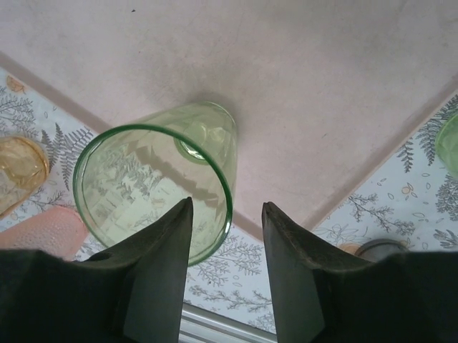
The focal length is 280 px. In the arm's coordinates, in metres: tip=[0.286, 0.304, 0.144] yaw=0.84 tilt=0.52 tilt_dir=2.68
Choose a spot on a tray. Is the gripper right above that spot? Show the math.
Tray: pixel (322, 86)
Spot straight below the gripper: (249, 142)
Offset right in the picture ≈ 0.062 m
Offset up in the picture ≈ 0.053 m
Picture right, in the arm's axes = (cos(yaw), sin(yaw)) = (cos(0.84), sin(0.84)) = (0.667, 0.745)
Picture up, in the arm's axes = (-sin(yaw), cos(yaw)) = (-0.745, 0.667)
Move = offset right * picture right + offset up * picture up = 0.062 * (0.667, 0.745) + 0.053 * (-0.745, 0.667) = (0.002, 0.082) m
Target = tip + move = (0.286, 0.304) + (0.002, 0.082) = (0.288, 0.386) m
Length of the move = sqrt(0.002^2 + 0.082^2) = 0.082 m
Lined up (within 0.02 m)? 0.082 >= 0.02, so no
